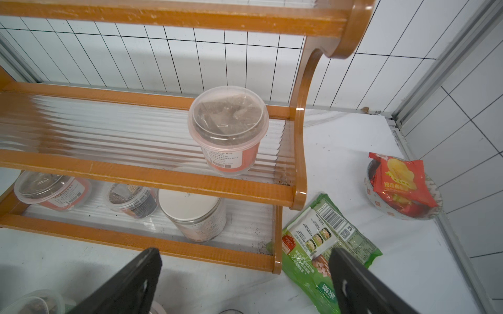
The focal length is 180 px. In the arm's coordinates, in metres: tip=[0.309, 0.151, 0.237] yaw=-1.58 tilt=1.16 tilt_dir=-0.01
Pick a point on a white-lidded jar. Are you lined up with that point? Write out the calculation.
White-lidded jar: pixel (196, 212)
Where the gripper would land if lowered straight down: (244, 293)
Offset right in the picture ~ -0.061 m
Offset up in the picture ~ 0.067 m
Picture right, in the arm's axes = (cos(yaw), sin(yaw)) = (cos(-1.58), sin(-1.58)) = (-0.009, -1.000)
Picture up, in the arm's axes = (-sin(yaw), cos(yaw)) = (1.000, -0.009)
Move = offset right * picture right + offset up * picture up = -0.061 * (-0.009, -1.000) + 0.067 * (1.000, -0.009) = (0.068, 0.060) m
New position = tip + move = (0.309, 0.151) + (0.068, 0.060) = (0.377, 0.211) m
Length of the move = sqrt(0.068**2 + 0.060**2) = 0.091 m
Lined up (within 0.02 m)? 0.091 >= 0.02, so no
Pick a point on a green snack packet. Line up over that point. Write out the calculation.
Green snack packet: pixel (320, 230)
Where the gripper would land if lowered straight down: (244, 293)
Offset right in the picture ~ 0.132 m
Offset up in the picture ~ 0.085 m
Picture right, in the arm's axes = (cos(yaw), sin(yaw)) = (cos(-1.58), sin(-1.58)) = (-0.009, -1.000)
Picture up, in the arm's axes = (-sin(yaw), cos(yaw)) = (1.000, -0.009)
Move = offset right * picture right + offset up * picture up = 0.132 * (-0.009, -1.000) + 0.085 * (1.000, -0.009) = (0.084, -0.133) m
New position = tip + move = (0.309, 0.151) + (0.084, -0.133) = (0.393, 0.018) m
Length of the move = sqrt(0.084**2 + (-0.133)**2) = 0.157 m
Already lined up (within 0.02 m)? 0.157 >= 0.02, so no
